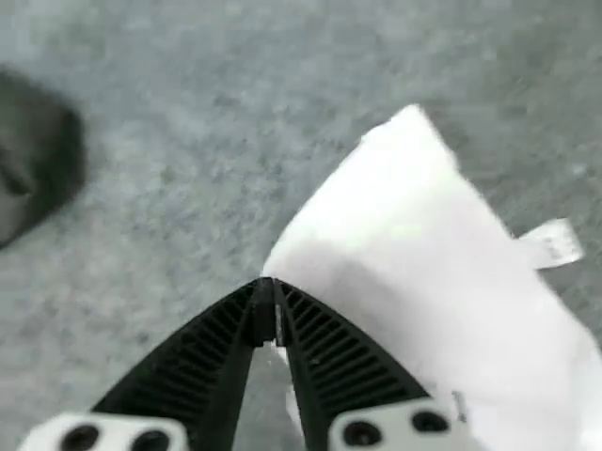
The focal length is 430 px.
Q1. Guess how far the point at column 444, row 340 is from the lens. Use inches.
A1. Roughly 5.8 in from the viewpoint.

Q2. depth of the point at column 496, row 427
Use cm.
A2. Somewhere near 15.4 cm.

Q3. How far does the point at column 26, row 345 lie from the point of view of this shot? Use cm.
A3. Its depth is about 14.4 cm.

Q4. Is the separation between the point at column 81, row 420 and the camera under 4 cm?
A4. No.

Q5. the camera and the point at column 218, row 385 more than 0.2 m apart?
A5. No.

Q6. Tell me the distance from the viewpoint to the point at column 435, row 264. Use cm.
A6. Approximately 14.0 cm.

